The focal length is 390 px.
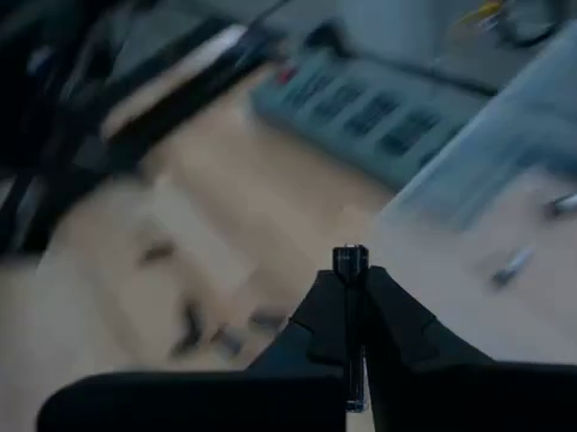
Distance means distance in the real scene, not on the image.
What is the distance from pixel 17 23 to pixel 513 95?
83.7 cm

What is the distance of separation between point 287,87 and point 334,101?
7.6cm

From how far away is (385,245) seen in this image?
0.362 metres

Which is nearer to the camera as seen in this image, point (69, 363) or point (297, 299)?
point (297, 299)

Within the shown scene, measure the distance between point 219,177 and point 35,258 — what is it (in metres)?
0.231

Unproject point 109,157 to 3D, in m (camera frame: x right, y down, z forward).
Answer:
(-0.131, -0.043, 0.293)

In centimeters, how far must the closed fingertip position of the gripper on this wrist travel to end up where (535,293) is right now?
25.5

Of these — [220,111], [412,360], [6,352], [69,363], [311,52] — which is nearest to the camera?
[412,360]

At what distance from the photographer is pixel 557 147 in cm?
33.2

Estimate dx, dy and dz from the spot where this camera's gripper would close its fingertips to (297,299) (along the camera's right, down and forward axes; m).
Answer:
(-0.008, 0.057, 0.249)

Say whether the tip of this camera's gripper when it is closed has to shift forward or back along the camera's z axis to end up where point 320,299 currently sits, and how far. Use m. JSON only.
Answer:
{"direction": "back", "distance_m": 0.026}

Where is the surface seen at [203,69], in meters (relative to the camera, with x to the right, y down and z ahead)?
(-0.143, -0.249, 0.668)

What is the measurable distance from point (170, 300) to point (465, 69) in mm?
1789

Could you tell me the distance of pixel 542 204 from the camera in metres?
0.332

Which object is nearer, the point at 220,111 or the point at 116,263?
the point at 116,263

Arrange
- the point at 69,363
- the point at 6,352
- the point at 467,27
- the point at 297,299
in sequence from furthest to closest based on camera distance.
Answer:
the point at 467,27, the point at 6,352, the point at 69,363, the point at 297,299

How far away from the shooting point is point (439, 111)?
0.390 metres

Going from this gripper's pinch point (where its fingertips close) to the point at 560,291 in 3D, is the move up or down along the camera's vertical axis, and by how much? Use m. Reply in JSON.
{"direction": "down", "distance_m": 0.038}

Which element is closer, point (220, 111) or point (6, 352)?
point (6, 352)

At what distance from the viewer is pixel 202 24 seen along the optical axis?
299.7cm

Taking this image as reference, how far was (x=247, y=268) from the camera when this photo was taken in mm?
397

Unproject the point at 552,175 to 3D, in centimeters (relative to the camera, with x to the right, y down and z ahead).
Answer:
(24.4, -3.7, 34.5)

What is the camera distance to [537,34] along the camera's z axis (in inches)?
65.46

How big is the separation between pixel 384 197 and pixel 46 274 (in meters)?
0.414

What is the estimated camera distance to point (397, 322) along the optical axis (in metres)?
0.070

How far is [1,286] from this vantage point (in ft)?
1.639

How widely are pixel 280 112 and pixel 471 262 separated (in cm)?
27.5
